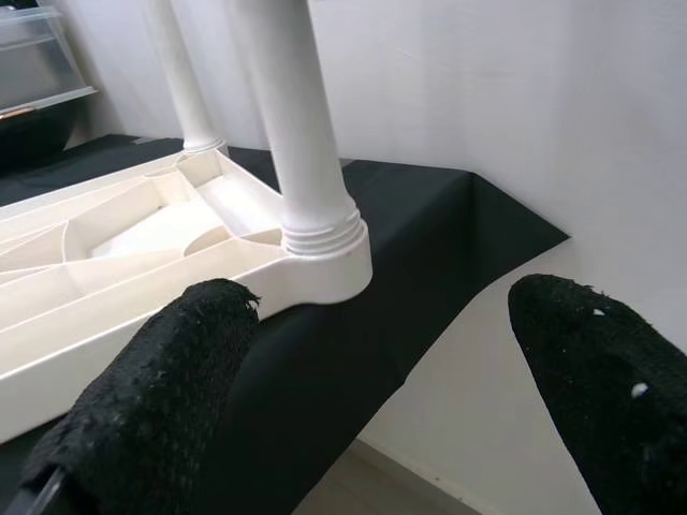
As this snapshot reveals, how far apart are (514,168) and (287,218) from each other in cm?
24.8

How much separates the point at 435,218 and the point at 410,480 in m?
0.646

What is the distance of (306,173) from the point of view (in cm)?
25.7

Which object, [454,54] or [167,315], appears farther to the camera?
[454,54]

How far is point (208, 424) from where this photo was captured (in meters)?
0.074

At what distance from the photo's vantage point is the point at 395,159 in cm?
51.4

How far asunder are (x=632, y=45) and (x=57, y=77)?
3.046 ft

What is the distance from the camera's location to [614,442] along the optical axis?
0.066 metres

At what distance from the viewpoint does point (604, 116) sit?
0.346 metres

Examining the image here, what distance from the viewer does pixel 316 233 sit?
10.62 inches

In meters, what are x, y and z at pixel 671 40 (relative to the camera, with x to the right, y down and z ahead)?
(0.220, -0.147, 0.297)

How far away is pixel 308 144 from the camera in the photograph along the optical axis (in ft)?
0.815

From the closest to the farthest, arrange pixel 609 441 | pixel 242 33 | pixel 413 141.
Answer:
pixel 609 441, pixel 242 33, pixel 413 141

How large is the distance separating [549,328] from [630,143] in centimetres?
33.4

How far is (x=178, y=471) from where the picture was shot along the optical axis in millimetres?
64

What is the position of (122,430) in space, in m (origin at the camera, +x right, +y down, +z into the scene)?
(-0.029, 0.023, 0.057)

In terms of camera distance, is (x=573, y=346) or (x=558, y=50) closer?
(x=573, y=346)

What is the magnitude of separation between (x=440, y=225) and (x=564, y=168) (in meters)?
0.117

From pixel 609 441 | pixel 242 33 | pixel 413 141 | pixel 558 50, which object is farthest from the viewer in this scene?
pixel 413 141

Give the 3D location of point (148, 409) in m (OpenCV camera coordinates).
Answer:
(-0.027, 0.021, 0.061)

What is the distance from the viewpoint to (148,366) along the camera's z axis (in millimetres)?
64

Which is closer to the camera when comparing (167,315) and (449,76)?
(167,315)

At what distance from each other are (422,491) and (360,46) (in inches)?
30.51
